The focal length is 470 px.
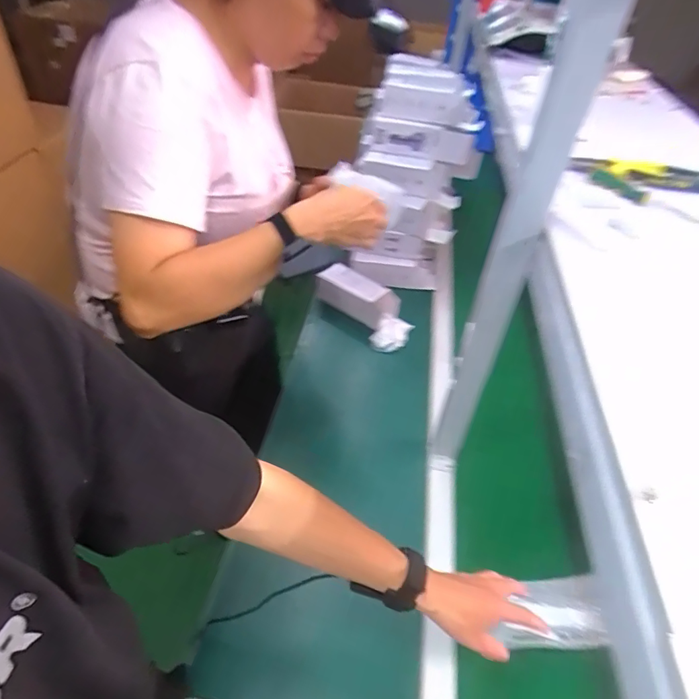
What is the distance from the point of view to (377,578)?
0.459 metres

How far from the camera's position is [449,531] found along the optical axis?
0.839 metres

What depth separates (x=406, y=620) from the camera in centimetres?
65.8

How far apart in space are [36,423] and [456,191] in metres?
1.247

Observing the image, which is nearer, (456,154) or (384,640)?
(384,640)

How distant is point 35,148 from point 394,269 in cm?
122.6

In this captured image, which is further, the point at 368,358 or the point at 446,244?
the point at 446,244

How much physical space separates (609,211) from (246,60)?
51.4 cm

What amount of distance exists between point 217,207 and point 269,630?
61.2 cm

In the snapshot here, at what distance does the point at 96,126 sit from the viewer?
562 millimetres

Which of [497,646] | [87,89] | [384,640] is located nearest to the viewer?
[497,646]

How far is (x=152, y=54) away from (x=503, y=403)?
74.8cm

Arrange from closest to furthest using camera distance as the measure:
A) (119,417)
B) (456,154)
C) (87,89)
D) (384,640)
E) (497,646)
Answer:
(119,417) < (497,646) < (87,89) < (384,640) < (456,154)

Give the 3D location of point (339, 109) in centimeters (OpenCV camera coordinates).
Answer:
(-4.1, -101.2, 197.9)

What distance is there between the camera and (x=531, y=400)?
2.705 feet

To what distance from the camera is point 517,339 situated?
0.759 meters

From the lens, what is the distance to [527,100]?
1.008 metres

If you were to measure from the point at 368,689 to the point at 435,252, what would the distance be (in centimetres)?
96.9

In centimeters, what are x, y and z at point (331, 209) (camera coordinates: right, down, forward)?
(-2.3, -18.1, 60.4)

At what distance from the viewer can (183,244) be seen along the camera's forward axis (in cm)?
56.2

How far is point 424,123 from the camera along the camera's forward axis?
3.738 feet

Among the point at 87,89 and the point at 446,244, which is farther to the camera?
the point at 446,244

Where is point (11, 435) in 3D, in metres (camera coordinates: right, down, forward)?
(-0.177, 0.045, 0.245)
